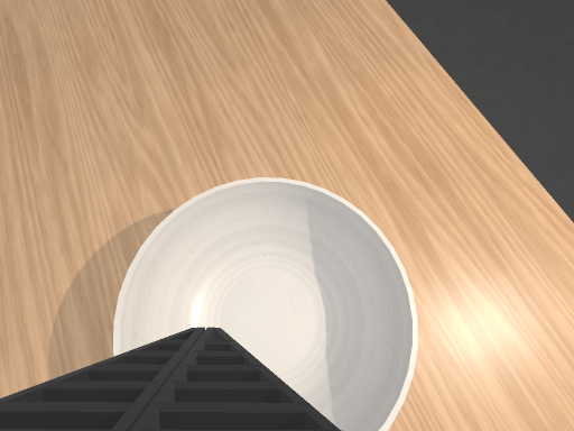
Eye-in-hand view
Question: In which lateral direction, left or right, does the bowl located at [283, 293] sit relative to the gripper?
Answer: Confirmed: right.

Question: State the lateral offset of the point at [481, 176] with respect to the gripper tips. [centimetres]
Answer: Around 19.1cm right.

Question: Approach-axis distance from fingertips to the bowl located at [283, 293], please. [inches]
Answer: Still 5.2in.

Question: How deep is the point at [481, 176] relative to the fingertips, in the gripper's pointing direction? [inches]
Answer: Approximately 8.0in.

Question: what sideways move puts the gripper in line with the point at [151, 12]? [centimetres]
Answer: About 11.7cm left.

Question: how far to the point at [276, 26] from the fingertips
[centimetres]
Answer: Roughly 34.2cm.

